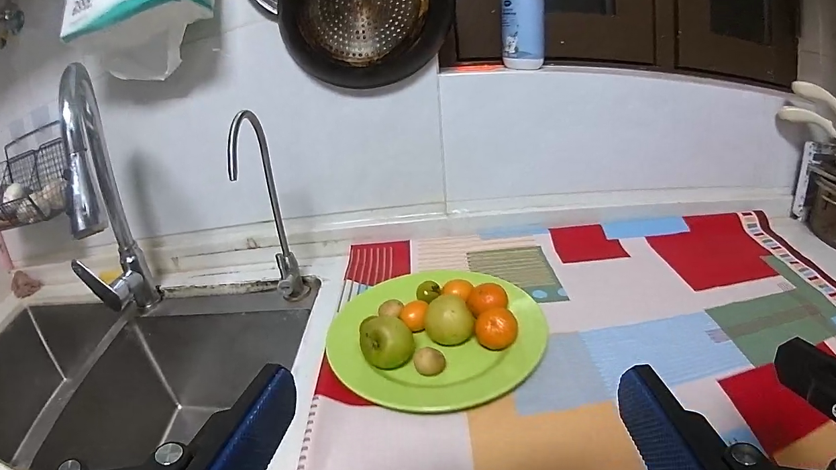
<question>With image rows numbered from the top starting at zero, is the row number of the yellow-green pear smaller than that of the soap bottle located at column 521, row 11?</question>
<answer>No</answer>
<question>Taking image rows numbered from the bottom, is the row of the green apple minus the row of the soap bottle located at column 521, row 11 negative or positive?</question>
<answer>Negative</answer>
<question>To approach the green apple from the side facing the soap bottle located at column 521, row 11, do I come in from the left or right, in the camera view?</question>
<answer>Right</answer>
